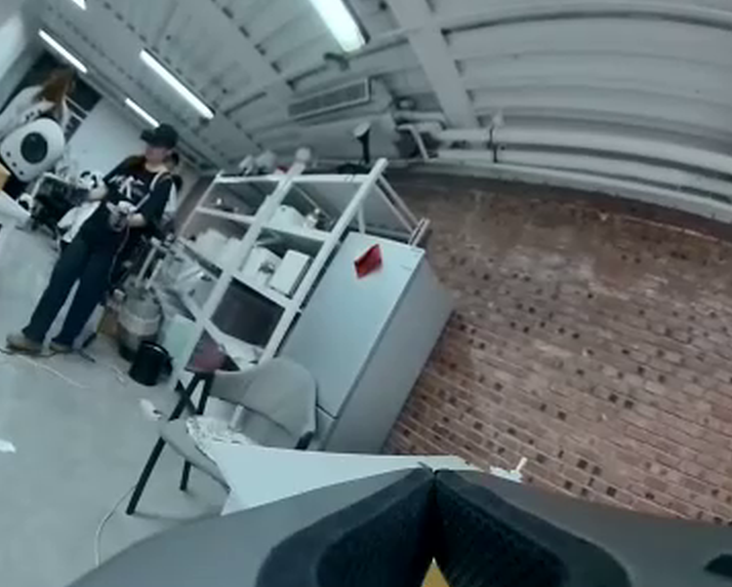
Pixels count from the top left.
The depth offset of the point at [327, 154] relative to the point at [554, 187] is one hundred sixty-four centimetres.
The distance separating the table at [283, 464] and the point at [554, 187] is roughly two hundred twenty-three centimetres.
From the point at [429, 196] to the point at [257, 306] it is one hundred fifty-eight centimetres.
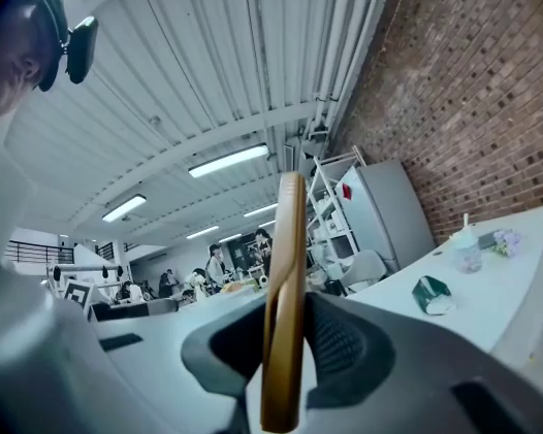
The depth offset of the point at [341, 192] relative to the point at [429, 160] is sixty-seven centimetres.
The distance separating the point at [429, 160] and the point at [323, 252] is roughly two hundred fifty-five centimetres.
From the point at [341, 192] to the point at [188, 159] it is two hundred forty-seven centimetres.
